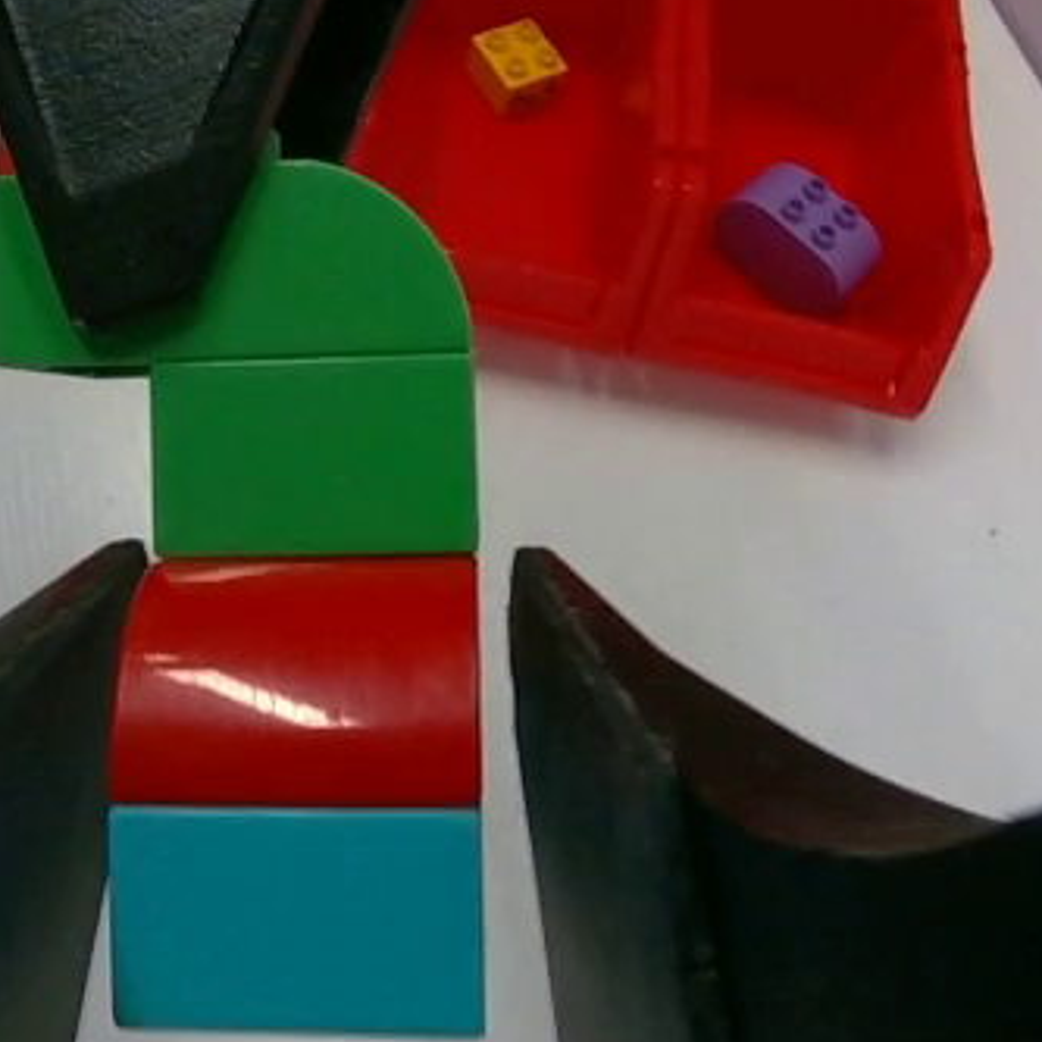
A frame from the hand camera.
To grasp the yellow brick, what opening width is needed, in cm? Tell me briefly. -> Somewhere near 4 centimeters.
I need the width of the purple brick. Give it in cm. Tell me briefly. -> Best guess: 6 centimeters.
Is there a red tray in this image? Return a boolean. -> True
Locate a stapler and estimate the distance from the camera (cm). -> The camera can't see the stapler from here.
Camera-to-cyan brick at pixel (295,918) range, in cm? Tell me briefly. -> Maybe 10 centimeters.
